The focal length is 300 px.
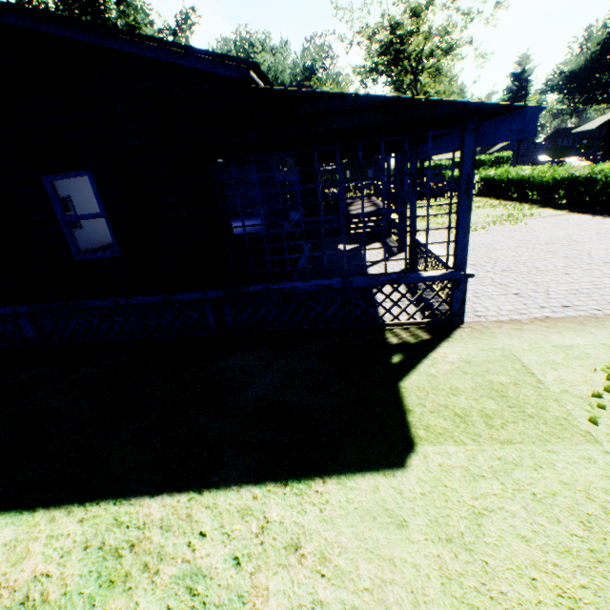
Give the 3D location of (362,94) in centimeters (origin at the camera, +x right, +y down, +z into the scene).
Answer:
(80, -292, 423)

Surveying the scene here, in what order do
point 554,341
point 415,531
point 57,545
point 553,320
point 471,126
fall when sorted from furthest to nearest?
1. point 553,320
2. point 554,341
3. point 471,126
4. point 57,545
5. point 415,531

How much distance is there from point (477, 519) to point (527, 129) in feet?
15.8

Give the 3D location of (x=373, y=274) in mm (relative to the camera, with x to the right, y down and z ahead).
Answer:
(1293, -569, 5785)

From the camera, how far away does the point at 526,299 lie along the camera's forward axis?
659 centimetres

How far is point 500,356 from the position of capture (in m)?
4.84

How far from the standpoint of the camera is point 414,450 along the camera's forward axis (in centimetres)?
344

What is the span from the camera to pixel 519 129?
4297 millimetres

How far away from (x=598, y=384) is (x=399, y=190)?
27.2ft

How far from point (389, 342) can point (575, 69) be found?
10356 cm

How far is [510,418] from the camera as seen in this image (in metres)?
3.69

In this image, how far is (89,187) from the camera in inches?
597

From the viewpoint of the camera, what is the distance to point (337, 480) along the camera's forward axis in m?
3.21

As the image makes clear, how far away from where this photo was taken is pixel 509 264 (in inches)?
347

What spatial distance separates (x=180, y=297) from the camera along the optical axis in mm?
6234

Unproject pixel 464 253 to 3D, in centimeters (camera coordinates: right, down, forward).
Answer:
(283, -92, 540)

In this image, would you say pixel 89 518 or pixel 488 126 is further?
pixel 488 126

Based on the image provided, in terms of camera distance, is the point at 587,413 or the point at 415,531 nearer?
the point at 415,531

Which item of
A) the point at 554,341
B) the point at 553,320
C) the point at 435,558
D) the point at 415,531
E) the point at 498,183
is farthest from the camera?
the point at 498,183

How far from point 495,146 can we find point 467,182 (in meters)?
81.7

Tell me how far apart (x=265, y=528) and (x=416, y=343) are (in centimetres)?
382

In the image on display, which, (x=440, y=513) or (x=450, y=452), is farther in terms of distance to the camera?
(x=450, y=452)

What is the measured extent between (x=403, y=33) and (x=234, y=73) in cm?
4065
